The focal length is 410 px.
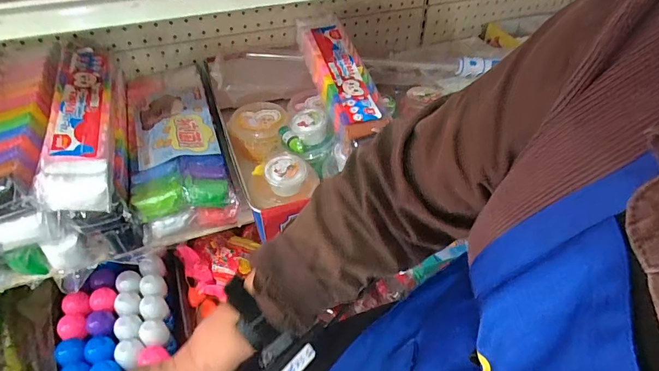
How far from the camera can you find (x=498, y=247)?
0.23 meters

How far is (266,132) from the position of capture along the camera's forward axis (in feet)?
2.17

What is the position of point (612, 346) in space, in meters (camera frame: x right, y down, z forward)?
(0.107, 0.061, 0.155)

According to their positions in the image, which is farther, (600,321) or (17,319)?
(17,319)

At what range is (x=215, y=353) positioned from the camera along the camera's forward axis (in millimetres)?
318

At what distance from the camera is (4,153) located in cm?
45.6

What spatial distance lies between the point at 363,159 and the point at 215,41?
567 mm

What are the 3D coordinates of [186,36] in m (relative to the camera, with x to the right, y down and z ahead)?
(-0.263, -0.274, 0.758)

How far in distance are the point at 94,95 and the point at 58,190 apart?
172 millimetres

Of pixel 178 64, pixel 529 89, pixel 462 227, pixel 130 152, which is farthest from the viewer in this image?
pixel 178 64

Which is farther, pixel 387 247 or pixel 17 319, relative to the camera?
pixel 17 319

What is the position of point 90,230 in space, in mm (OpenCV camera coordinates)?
(-295, 55, 506)

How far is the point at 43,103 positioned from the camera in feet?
1.82

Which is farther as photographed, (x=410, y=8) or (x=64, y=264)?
(x=410, y=8)

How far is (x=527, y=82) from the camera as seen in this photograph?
236mm

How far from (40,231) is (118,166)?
0.375 feet

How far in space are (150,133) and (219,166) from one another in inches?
5.01

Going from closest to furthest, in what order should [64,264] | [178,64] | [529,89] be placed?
[529,89]
[64,264]
[178,64]

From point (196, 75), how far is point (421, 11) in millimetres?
476

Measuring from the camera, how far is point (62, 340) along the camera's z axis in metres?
0.82

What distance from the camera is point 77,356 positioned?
2.548 feet

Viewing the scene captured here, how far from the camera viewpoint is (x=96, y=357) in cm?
77.1

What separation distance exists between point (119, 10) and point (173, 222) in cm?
28.3
